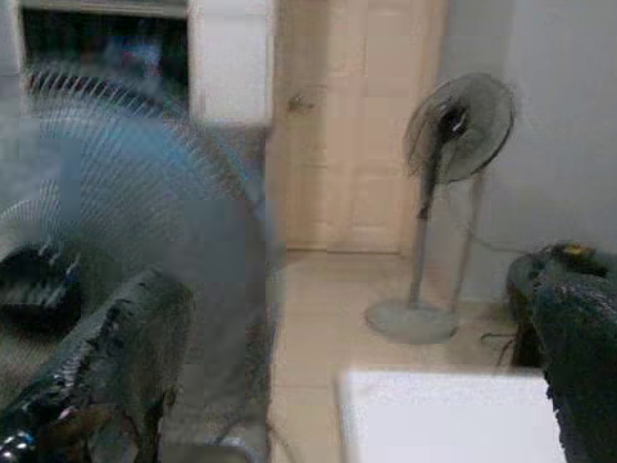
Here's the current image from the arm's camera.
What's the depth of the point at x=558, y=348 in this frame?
3.4 in
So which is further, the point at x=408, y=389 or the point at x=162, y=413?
the point at x=408, y=389
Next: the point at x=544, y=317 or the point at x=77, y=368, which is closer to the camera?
the point at x=77, y=368
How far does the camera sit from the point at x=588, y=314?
3.1 in
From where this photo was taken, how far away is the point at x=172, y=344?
3.4 in
